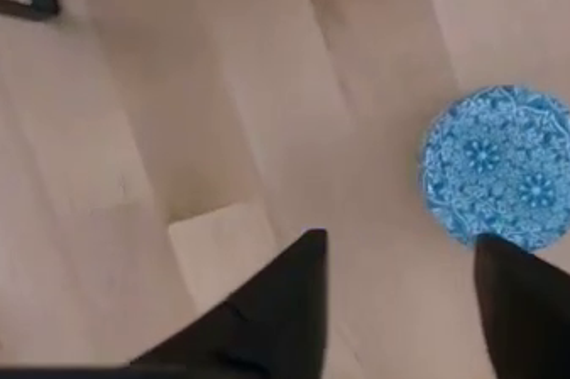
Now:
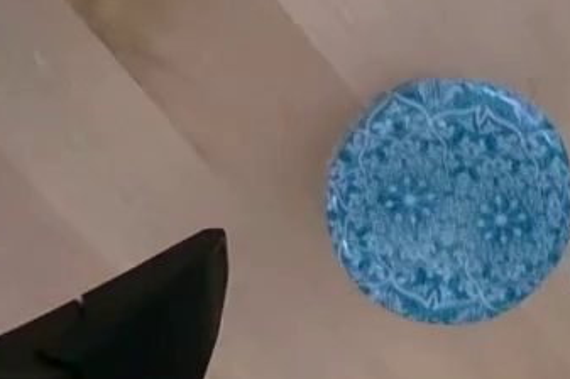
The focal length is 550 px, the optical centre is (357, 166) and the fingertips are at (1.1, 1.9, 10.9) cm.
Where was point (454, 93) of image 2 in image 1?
[535, 98]
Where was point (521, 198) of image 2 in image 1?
[554, 181]
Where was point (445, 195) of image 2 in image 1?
[506, 161]
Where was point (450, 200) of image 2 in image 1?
[508, 165]
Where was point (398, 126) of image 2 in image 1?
[493, 105]
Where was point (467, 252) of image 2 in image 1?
[506, 205]
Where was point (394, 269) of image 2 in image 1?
[456, 197]
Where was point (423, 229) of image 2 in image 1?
[484, 177]
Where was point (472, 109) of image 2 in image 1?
[543, 111]
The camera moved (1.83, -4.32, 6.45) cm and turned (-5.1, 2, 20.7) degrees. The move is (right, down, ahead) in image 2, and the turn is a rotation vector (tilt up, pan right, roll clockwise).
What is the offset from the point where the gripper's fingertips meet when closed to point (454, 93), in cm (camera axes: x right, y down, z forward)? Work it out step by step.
In image 1: (535, 98)
Lens distortion: small
Corrected for the turn = (535, 98) rotated by (5.1, -2, -20.7) degrees = (473, -7)
Parallax in y = -7 − 93 = -100 px
Pixels from centre = -7 − 166 = -173 px
Depth = (focal length × move down − pixels from centre × move ahead) ÷ parallax = (550 × (-4.32) − (-173) × 6.45) ÷ (-100) = (-2376 − (-1115.85)) ÷ (-100) = -1260.15 ÷ (-100) = 12.6 cm
Right of the camera = (x − centre x) × depth ÷ focal length = (454 − 357) × 12.6 ÷ 550 = 2.2 cm
Down from the camera = (y − centre y) × depth ÷ focal length = (93 − 166) × 12.6 ÷ 550 = -1.7 cm
From the fingertips = (right, down, depth) − fingertips = (2.2, -1.7, 12.6) − (1.1, 1.9, 10.9) = (1.1, -3.6, 1.7) cm
Between the fingers? no
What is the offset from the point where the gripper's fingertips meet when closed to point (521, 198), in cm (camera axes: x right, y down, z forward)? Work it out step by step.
In image 1: (554, 181)
Lens distortion: small
Corrected for the turn = (554, 181) rotated by (5.1, -2, -20.7) degrees = (518, 66)
Parallax in y = 66 − 198 = -132 px
Pixels from centre = 66 − 166 = -100 px
Depth = (focal length × move down − pixels from centre × move ahead) ÷ parallax = (550 × (-4.32) − (-100) × 6.45) ÷ (-132) = (-2376 − (-645)) ÷ (-132) = -1731 ÷ (-132) = 13.1 cm
Right of the camera = (x − centre x) × depth ÷ focal length = (521 − 357) × 13.1 ÷ 550 = 3.9 cm
Down from the camera = (y − centre y) × depth ÷ focal length = (198 − 166) × 13.1 ÷ 550 = 0.8 cm
From the fingertips = (right, down, depth) − fingertips = (3.9, 0.8, 13.1) − (1.1, 1.9, 10.9) = (2.8, -1.1, 2.2) cm
Between the fingers? no
